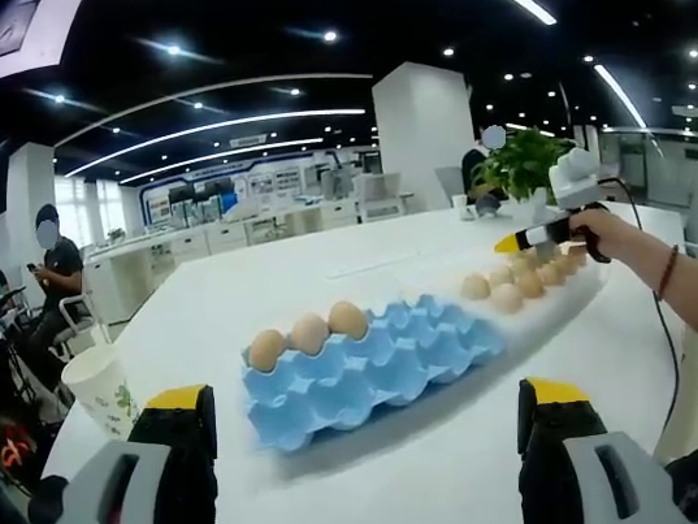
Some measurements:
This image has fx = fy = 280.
The z-distance from the camera to pixel 374,470 is 0.148 m.
The z-distance from the camera to pixel 319,61 is 3.123 m.
The depth at pixel 378,91 is 3.783 m.
The estimated distance from pixel 393,389 to pixel 255,152 is 6.034 m.
The segment joining pixel 378,91 and pixel 176,411 has a length of 4.657 m.
A straight line from pixel 476,173 to pixel 319,61 would be 3.426 m long.
